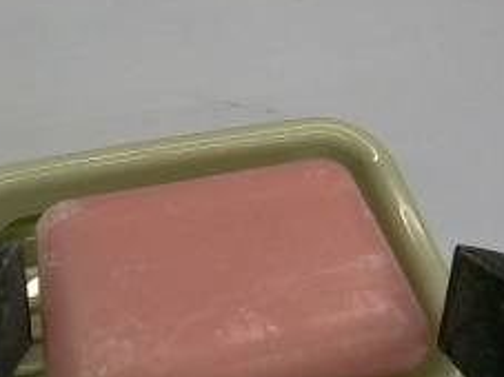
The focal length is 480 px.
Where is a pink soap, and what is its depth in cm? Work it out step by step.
Position in the image: (229, 307)
Opposite edges: (45, 332), (392, 255)
Size in pixels = √((392 − 45)² + (332 − 255)²) = 355 px
Real size ≈ 7.5 cm
Distance from the camera = focal length × real size / size in pixels = 480 × 7.5 / 355 = 10.1 cm
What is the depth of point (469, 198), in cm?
16.5
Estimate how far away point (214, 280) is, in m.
0.10
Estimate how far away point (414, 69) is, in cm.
19.2
